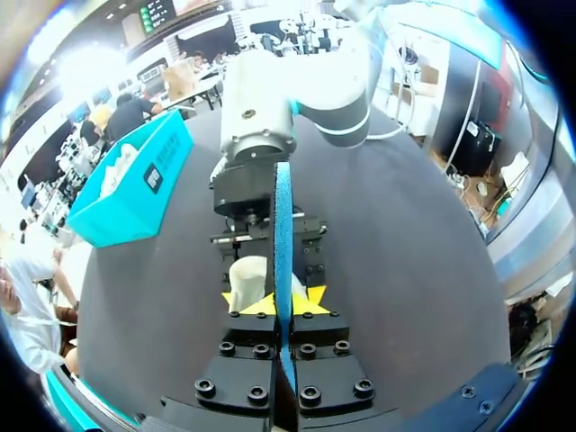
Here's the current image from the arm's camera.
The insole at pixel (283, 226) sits 88 millimetres from the camera.
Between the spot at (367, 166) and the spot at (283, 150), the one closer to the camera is the spot at (283, 150).
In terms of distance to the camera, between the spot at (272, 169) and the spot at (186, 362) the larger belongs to the spot at (186, 362).
